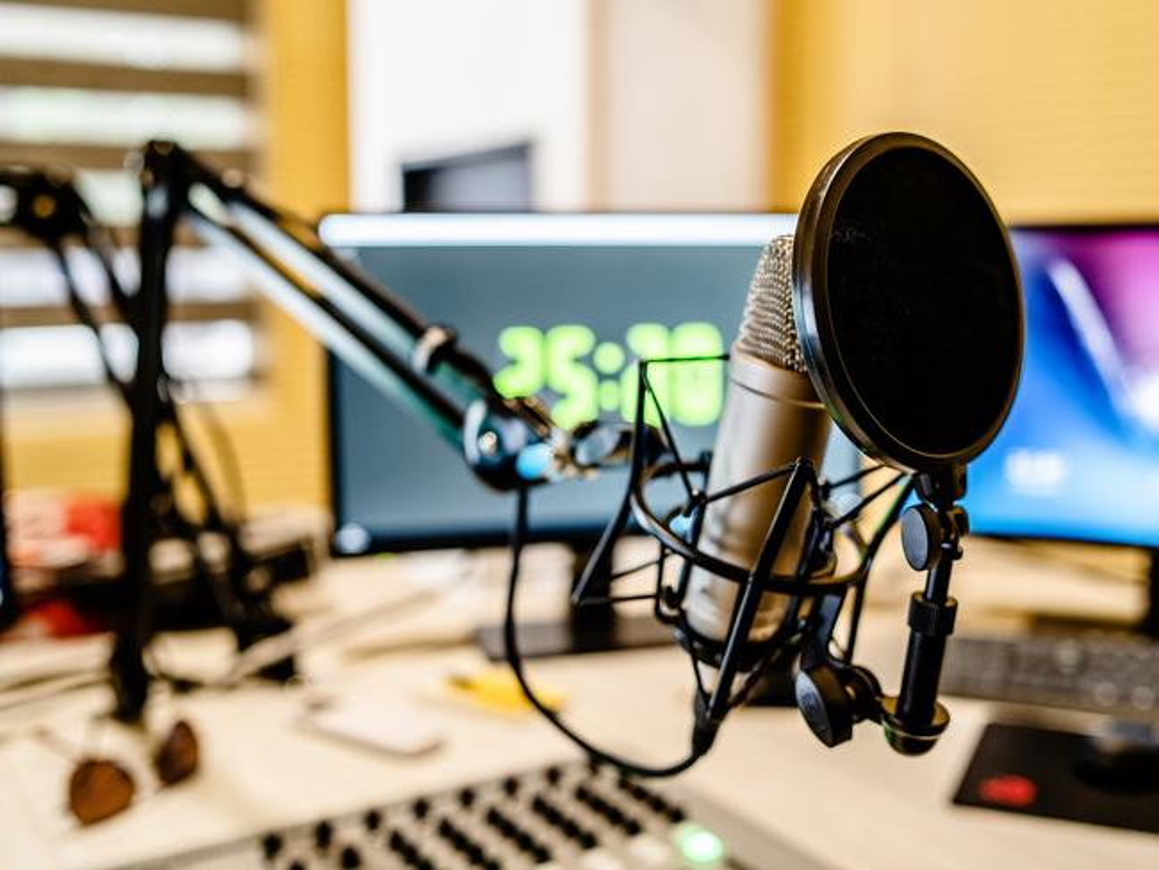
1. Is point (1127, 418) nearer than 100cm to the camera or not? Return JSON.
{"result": false}
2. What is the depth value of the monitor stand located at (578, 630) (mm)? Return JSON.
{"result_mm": 1711}
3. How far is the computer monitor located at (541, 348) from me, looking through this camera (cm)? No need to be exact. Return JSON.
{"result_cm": 167}
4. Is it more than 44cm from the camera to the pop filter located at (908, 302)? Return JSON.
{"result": true}
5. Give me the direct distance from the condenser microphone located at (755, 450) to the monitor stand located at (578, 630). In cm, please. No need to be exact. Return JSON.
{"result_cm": 89}
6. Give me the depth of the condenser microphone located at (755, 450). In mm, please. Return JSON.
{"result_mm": 847}
